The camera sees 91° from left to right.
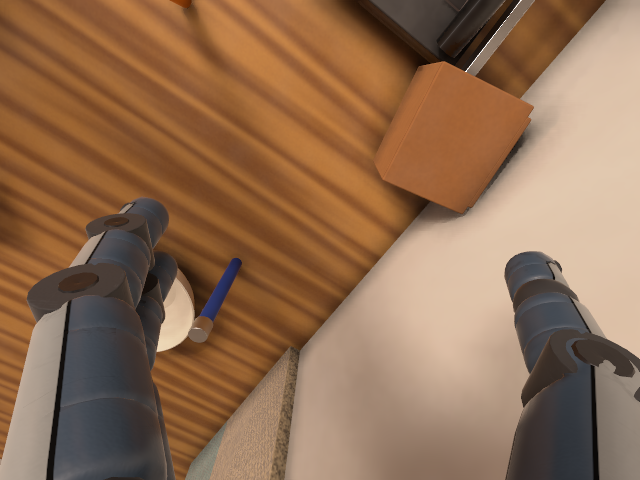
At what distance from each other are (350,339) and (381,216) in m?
0.177

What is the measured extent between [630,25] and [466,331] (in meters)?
0.313

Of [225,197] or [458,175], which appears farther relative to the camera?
[225,197]

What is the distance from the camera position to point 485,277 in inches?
10.87

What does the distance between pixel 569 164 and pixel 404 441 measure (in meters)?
0.265

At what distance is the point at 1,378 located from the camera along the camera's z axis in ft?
2.093

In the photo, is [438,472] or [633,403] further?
[438,472]

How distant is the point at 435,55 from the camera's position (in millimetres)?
325

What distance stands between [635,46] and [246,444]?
66.4 cm

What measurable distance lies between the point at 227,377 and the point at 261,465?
224 mm

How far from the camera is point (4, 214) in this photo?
0.474m

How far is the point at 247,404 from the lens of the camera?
609 millimetres

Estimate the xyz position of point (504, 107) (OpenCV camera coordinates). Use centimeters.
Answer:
(17.5, -12.6, 30.0)

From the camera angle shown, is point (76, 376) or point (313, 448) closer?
point (76, 376)

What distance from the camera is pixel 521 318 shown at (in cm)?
9.5

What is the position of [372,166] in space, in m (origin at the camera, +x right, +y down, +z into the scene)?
(0.070, -0.098, 0.423)

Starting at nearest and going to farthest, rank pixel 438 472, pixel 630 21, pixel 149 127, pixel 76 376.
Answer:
pixel 76 376 < pixel 438 472 < pixel 630 21 < pixel 149 127

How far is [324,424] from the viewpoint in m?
0.375

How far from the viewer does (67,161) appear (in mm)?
434

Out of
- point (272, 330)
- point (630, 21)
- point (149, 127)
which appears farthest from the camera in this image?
point (272, 330)

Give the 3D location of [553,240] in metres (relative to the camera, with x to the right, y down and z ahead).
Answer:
(0.174, 0.000, 0.237)

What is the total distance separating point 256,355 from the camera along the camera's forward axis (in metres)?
0.584

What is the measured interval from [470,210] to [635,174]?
146 mm
